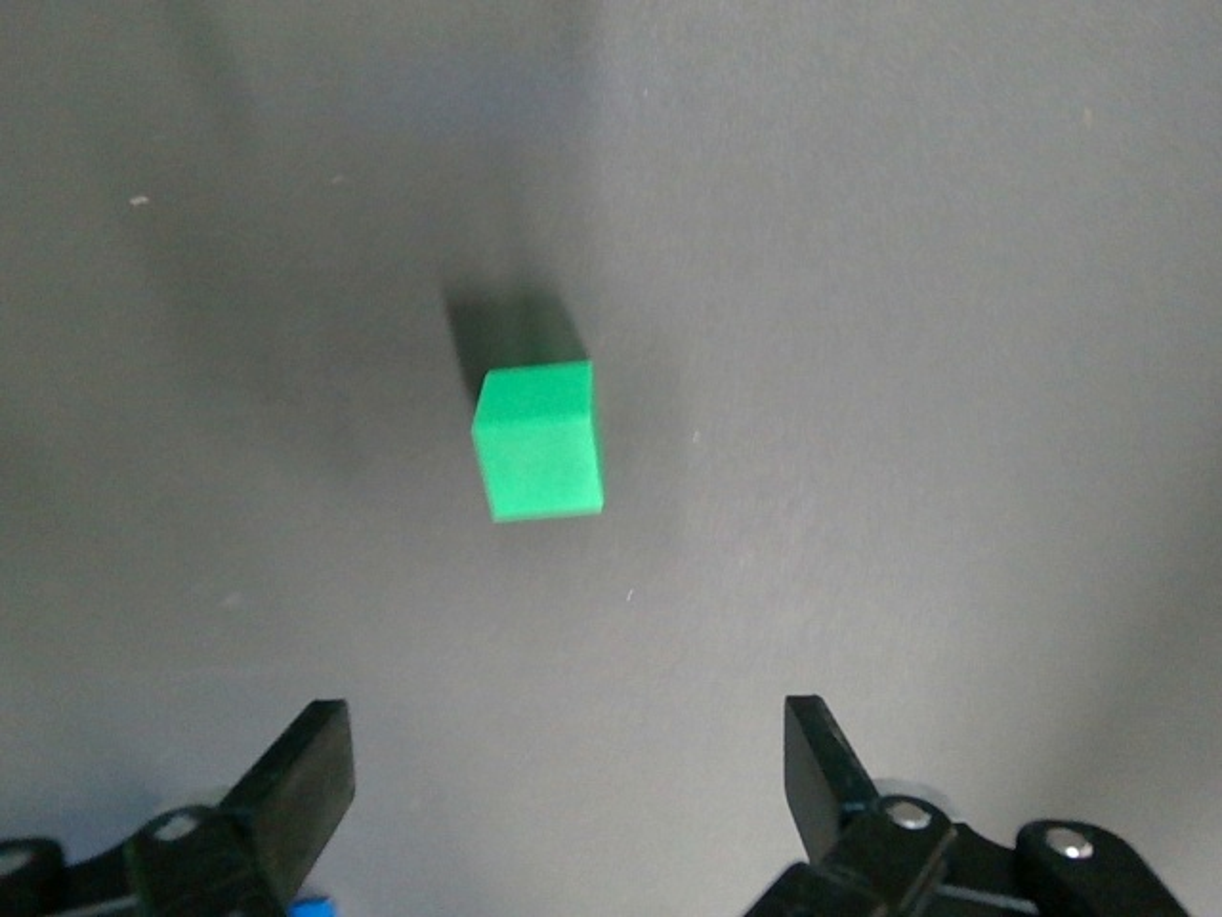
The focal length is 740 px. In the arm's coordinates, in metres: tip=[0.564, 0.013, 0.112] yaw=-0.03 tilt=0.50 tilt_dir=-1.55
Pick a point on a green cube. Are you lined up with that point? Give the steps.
Green cube: at (537, 419)
Spot straight below the gripper: (576, 518)
Gap right in the image ~ -0.010 m
Gap up in the image ~ 0.034 m
Image right, in the arm's axes = (cos(yaw), sin(yaw)) = (cos(-0.03), sin(-0.03)) = (1.000, -0.030)
Image up, in the arm's axes = (-sin(yaw), cos(yaw)) = (0.030, 1.000)
Move = gap right * image right + gap up * image up = -0.010 * (1.000, -0.030) + 0.034 * (0.030, 1.000) = (-0.009, 0.034) m
Goal = tip + move = (0.564, 0.013) + (-0.009, 0.034) = (0.555, 0.047) m
Distance to move = sqrt((-0.009)**2 + 0.034**2) = 0.035 m
Lined up (within 0.02 m)? 0.035 >= 0.02, so no
